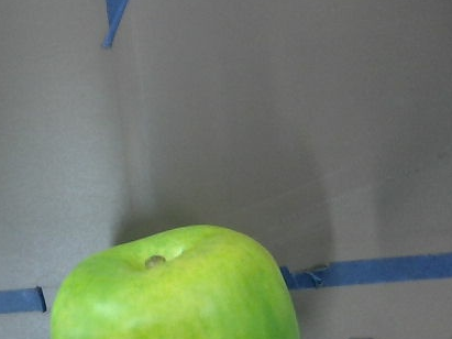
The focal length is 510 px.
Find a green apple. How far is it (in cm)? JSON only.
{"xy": [176, 337], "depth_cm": 13.8}
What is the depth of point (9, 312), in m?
0.221
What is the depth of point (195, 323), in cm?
13.9
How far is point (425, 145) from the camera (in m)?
0.190
